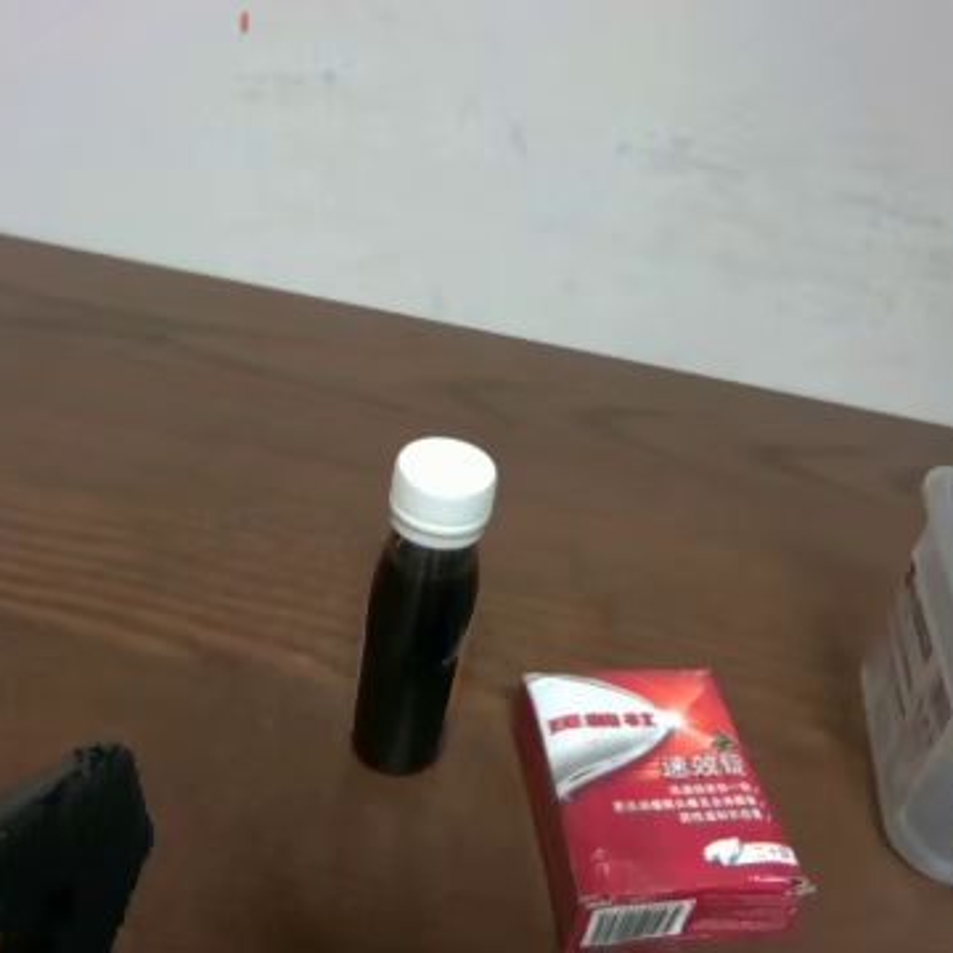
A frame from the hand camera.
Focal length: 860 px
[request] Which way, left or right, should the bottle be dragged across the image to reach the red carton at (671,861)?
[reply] right
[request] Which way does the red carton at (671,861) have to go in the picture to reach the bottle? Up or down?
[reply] up
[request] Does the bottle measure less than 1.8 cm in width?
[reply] no
